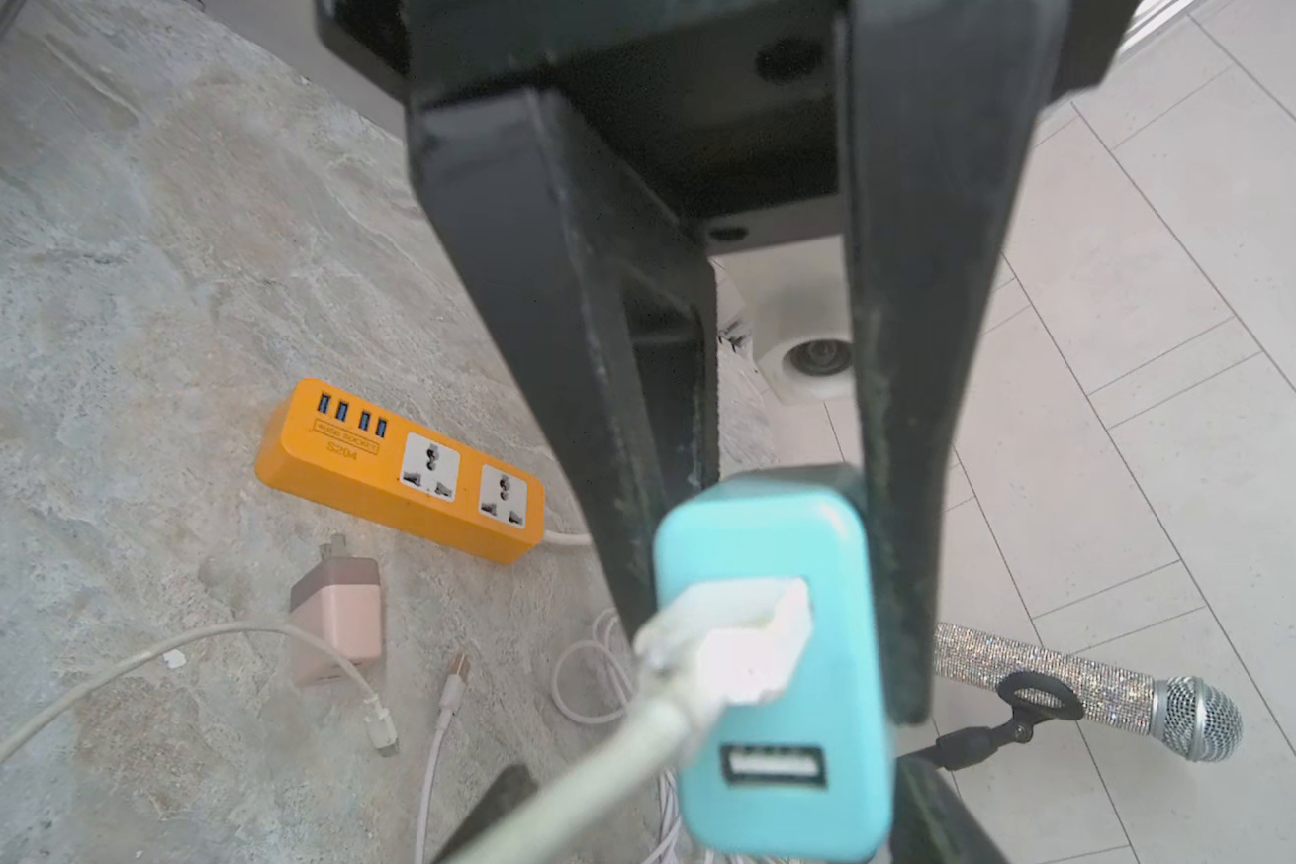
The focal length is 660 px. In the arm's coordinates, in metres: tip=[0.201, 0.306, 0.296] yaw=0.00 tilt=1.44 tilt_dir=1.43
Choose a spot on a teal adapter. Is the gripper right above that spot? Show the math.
Teal adapter: at (840, 668)
Spot straight below the gripper: (716, 792)
Offset right in the image ≈ -0.015 m (measured in the arm's xy plane; from this camera angle, the point appears right of the landing spot)
Offset up in the image ≈ -0.003 m
Image right, in the arm's axes = (cos(yaw), sin(yaw)) = (cos(0.00), sin(0.00)) = (1.000, 0.000)
Image up, in the arm's axes = (-sin(yaw), cos(yaw)) = (0.000, 1.000)
Move = offset right * image right + offset up * image up = -0.015 * (1.000, 0.000) + (-0.003) * (0.000, 1.000) = (-0.015, -0.003) m
Target = tip + move = (0.201, 0.306) + (-0.015, -0.003) = (0.186, 0.303) m
Distance to move = sqrt((-0.015)^2 + (-0.003)^2) = 0.015 m
Lined up (within 0.02 m)? 0.015 < 0.02, so yes
